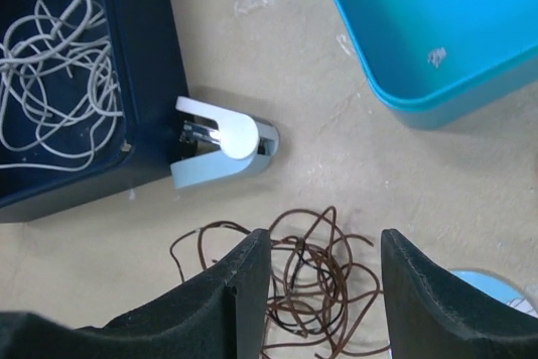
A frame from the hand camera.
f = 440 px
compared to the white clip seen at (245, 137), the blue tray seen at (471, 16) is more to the right in this shot.
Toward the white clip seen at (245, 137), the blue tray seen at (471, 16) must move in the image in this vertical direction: down.
